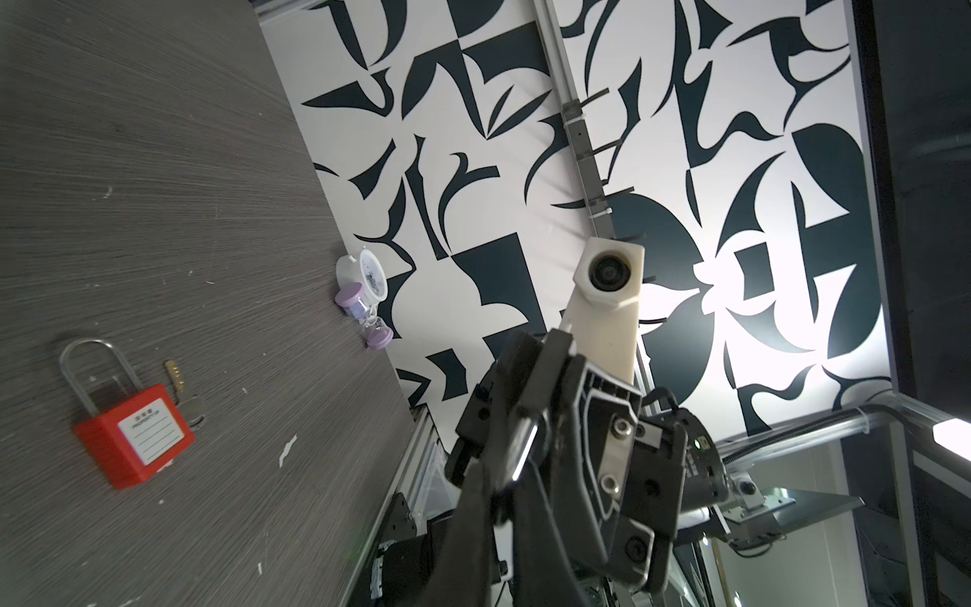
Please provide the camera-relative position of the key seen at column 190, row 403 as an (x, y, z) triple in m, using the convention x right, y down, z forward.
(-0.238, 0.082, 0.262)

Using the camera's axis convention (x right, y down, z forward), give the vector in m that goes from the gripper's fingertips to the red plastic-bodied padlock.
(-0.223, 0.033, 0.114)

